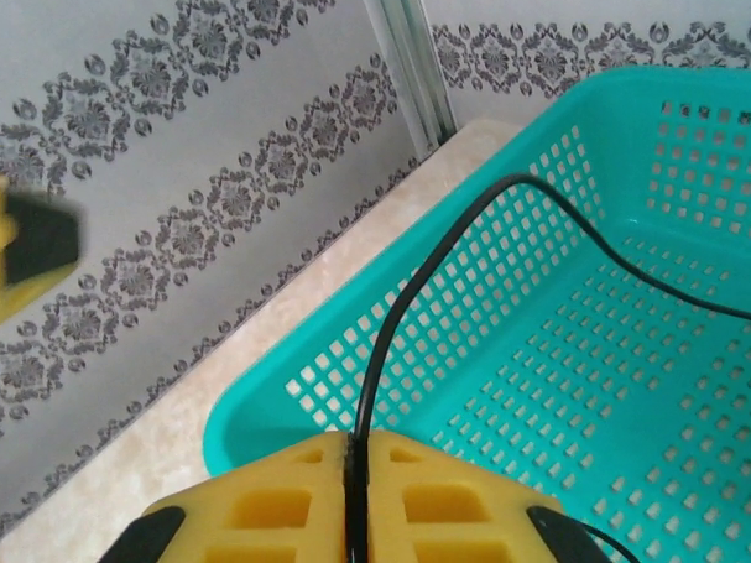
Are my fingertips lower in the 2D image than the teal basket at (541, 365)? Yes.
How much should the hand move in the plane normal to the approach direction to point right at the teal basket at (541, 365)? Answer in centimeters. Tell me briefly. Go 11.9cm to the right and 11.6cm down.
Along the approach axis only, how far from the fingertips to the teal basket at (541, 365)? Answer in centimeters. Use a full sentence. The approach-axis offset between the TCP and the teal basket at (541, 365) is 18.3cm.
